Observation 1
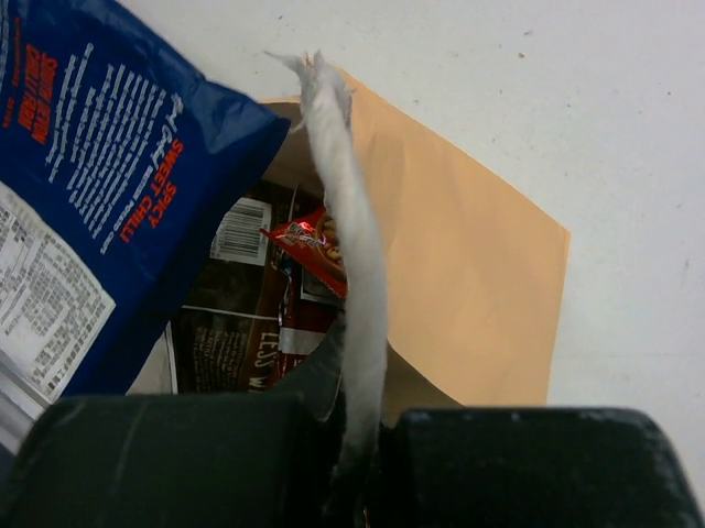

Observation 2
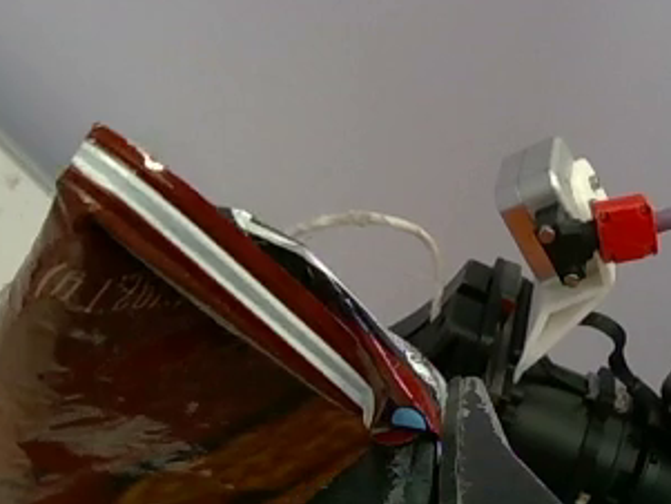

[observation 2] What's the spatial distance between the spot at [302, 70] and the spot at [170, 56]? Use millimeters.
118
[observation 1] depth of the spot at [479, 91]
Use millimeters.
437
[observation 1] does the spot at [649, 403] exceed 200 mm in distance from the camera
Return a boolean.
true
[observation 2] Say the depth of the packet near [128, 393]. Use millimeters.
129
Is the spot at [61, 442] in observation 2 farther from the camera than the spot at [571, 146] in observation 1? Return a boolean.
false
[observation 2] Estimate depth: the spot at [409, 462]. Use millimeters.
102
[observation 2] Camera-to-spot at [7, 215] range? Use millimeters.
745
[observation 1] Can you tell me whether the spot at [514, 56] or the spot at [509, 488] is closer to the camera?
spot at [509, 488]
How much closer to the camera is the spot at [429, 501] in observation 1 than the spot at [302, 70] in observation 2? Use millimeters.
694
